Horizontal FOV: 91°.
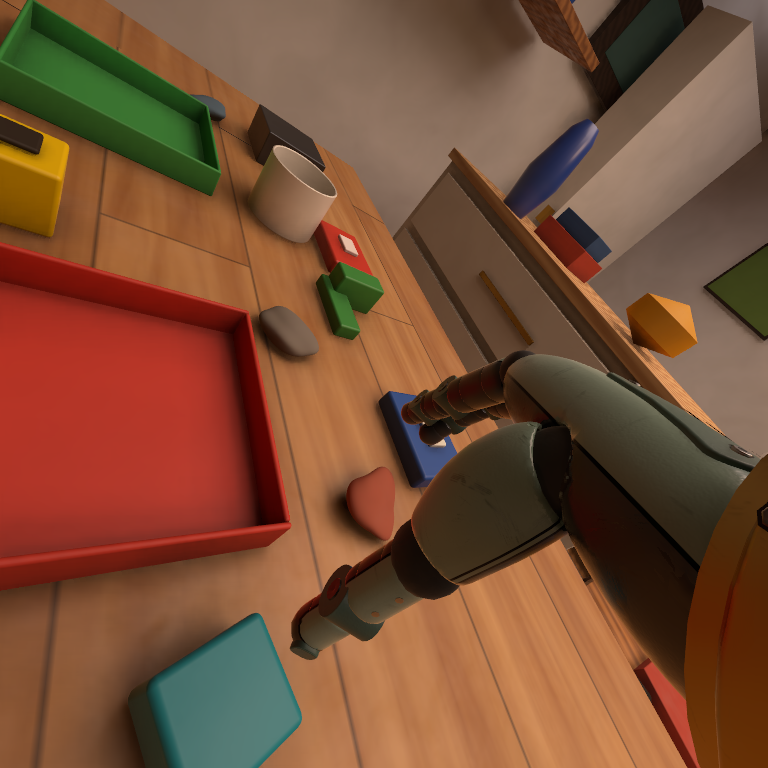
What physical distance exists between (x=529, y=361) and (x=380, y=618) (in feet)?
0.256

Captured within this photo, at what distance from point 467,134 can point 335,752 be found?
261.4 cm

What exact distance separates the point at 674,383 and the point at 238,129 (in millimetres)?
1436

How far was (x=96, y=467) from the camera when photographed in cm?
19.8

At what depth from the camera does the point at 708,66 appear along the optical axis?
1.824m

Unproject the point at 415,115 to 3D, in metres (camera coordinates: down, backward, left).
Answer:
(-1.427, -1.996, -0.167)

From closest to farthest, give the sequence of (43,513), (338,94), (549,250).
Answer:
1. (43,513)
2. (549,250)
3. (338,94)

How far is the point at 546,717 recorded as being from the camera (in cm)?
28.8

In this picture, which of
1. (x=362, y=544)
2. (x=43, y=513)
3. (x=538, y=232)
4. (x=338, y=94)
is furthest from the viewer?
(x=338, y=94)

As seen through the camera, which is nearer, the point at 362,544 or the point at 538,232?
the point at 362,544

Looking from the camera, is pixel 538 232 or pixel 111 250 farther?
pixel 538 232

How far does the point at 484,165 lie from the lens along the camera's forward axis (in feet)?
7.769

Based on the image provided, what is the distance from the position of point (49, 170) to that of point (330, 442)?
0.264m

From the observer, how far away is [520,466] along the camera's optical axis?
2.85 inches

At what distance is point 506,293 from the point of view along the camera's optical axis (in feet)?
4.322

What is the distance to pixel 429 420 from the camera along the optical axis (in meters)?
0.169

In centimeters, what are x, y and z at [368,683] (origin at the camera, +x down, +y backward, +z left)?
(17.7, -22.2, 0.9)

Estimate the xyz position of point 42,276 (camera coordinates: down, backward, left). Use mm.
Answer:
(-66, -230, 209)

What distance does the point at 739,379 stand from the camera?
2832 millimetres

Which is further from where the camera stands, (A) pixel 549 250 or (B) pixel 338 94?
(B) pixel 338 94

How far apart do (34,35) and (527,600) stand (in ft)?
2.538

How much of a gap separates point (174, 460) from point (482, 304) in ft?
4.274

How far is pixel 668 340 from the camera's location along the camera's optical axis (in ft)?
3.480
